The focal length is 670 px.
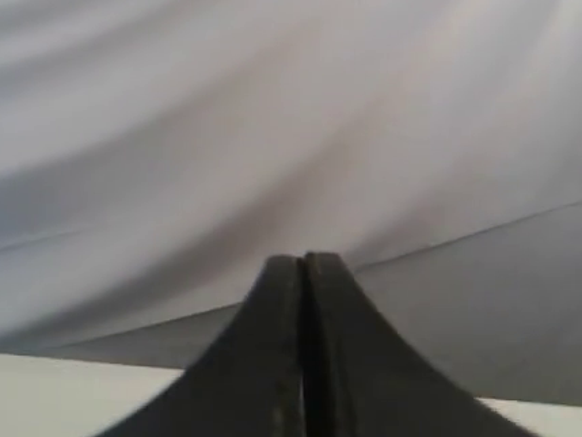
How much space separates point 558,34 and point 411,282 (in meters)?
0.494

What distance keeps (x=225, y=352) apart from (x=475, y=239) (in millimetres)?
1158

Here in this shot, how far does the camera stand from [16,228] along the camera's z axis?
113.1cm

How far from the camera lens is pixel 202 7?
3.396 feet

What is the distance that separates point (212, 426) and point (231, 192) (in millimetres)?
1074

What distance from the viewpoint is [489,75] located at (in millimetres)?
1111

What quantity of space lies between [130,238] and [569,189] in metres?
0.766

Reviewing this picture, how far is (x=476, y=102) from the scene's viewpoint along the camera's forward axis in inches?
44.21

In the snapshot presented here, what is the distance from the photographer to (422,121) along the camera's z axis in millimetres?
1125

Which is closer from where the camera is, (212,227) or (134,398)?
(134,398)

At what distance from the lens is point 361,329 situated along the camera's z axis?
0.090m

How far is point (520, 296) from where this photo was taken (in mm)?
1223

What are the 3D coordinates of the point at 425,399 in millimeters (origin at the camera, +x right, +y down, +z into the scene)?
(14, 19, 73)

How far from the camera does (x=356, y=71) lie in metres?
1.089

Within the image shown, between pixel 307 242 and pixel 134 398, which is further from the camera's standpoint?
pixel 307 242

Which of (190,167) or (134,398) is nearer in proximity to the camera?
(134,398)

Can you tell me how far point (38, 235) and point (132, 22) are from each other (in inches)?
15.40

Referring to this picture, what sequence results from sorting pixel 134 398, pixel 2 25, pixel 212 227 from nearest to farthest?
1. pixel 134 398
2. pixel 2 25
3. pixel 212 227

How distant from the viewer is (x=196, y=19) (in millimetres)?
1041

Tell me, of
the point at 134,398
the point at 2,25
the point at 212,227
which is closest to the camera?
the point at 134,398

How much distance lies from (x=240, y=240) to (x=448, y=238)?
1.194 ft

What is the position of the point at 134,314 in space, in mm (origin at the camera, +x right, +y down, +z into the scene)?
(-270, 164, 1188)

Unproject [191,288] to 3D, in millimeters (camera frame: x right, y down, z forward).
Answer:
(-172, 120, 1182)
